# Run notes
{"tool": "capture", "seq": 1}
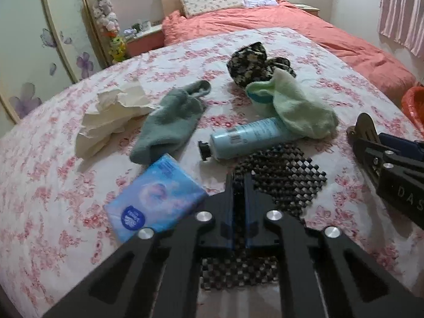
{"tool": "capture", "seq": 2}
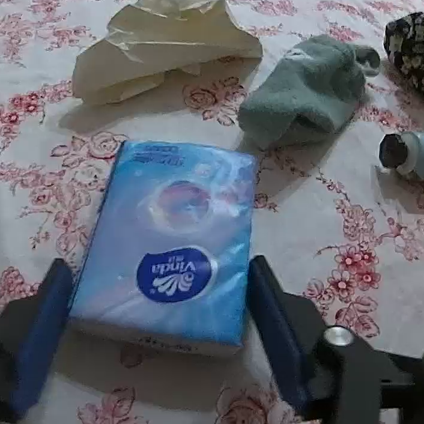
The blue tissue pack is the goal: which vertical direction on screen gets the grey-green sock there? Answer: down
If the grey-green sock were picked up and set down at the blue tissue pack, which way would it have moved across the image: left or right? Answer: left
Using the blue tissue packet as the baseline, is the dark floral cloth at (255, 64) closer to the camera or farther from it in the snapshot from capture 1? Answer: farther
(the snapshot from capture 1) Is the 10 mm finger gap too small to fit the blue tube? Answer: yes
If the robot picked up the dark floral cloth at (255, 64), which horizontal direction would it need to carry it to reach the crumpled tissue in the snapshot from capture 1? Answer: left
